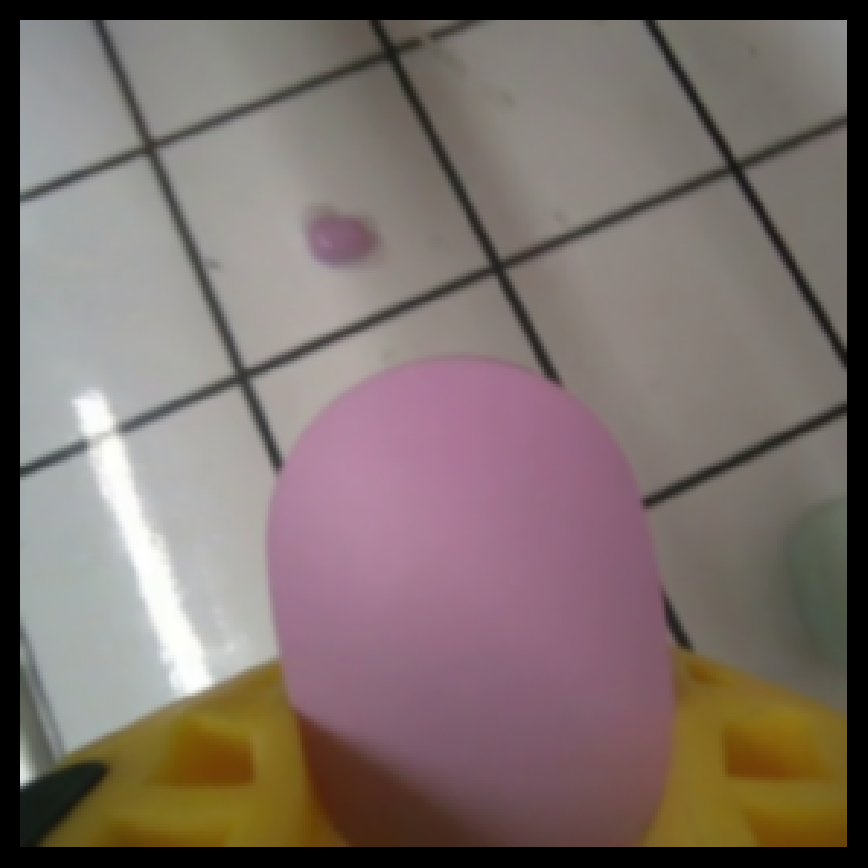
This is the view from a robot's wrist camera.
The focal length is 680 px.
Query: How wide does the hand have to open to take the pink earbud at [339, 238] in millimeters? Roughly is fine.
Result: 23
